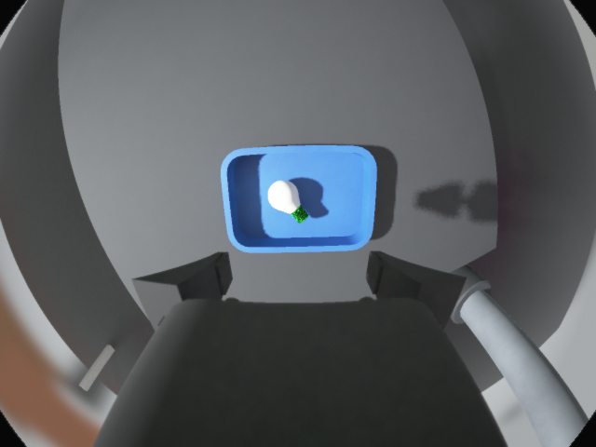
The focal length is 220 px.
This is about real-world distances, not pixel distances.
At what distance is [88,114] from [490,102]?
1.62 metres

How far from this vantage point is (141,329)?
4.338 ft

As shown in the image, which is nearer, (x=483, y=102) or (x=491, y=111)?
(x=483, y=102)

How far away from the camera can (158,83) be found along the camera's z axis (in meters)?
0.18

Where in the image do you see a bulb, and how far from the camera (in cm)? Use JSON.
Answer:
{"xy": [287, 199], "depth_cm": 19.5}

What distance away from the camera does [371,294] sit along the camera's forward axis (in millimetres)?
268

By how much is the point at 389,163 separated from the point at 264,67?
16.5 centimetres

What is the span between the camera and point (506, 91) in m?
0.73

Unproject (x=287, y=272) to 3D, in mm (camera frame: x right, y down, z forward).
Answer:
(-13, 58, 256)

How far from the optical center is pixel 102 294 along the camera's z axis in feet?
4.02

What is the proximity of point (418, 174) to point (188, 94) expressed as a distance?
0.27 metres

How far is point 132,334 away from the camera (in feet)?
4.47

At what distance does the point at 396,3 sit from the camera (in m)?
0.14

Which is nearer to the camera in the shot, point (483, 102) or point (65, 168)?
point (483, 102)

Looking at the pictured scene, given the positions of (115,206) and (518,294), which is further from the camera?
(518,294)

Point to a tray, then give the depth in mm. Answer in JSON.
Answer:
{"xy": [321, 193], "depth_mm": 221}

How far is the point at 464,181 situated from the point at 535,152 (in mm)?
1684

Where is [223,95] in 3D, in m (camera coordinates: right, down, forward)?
(-0.076, -0.132, 0.190)

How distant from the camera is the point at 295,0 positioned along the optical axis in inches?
5.91
